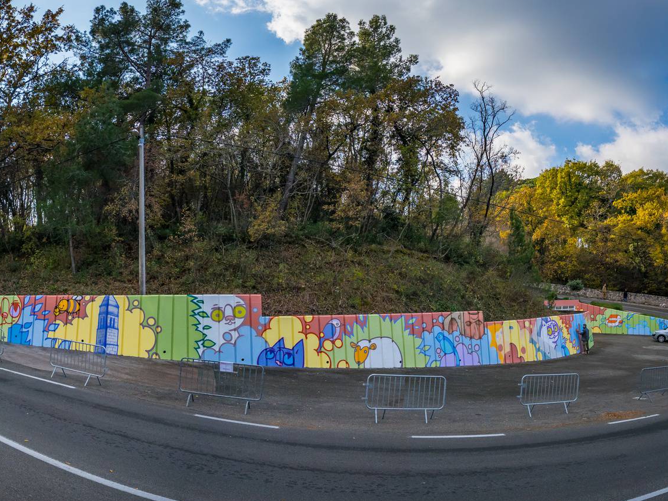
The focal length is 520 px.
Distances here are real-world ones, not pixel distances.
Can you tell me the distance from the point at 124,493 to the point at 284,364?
11110 mm

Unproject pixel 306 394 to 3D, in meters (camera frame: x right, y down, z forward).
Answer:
(-0.77, 3.97, 14.24)

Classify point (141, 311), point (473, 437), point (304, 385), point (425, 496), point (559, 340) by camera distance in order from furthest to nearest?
point (559, 340), point (141, 311), point (304, 385), point (473, 437), point (425, 496)

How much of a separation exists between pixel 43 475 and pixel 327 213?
1073 inches

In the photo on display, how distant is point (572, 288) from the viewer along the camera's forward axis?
57362 mm

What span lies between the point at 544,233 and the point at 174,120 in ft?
158

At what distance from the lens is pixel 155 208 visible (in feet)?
95.3

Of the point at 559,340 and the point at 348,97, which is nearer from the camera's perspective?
the point at 559,340

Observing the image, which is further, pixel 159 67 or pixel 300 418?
pixel 159 67

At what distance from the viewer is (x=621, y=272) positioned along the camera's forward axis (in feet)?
213

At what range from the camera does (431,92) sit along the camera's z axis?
32022 mm

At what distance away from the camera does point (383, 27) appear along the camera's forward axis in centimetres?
3484

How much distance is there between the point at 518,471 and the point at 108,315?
15364 millimetres

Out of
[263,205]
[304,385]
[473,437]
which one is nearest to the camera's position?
[473,437]

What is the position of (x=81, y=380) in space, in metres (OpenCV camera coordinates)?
(-7.18, 3.69, 14.54)

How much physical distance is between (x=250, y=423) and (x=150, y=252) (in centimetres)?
2015

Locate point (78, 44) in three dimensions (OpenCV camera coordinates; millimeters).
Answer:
(-16138, -12980, 33056)

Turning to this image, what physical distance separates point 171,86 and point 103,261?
1229 centimetres

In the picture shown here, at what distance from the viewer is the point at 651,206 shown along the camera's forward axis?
60057mm

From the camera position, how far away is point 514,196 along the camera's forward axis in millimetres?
66471

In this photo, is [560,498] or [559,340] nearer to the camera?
[560,498]

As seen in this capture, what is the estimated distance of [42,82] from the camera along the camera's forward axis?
109 ft

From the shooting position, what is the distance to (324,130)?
31734mm
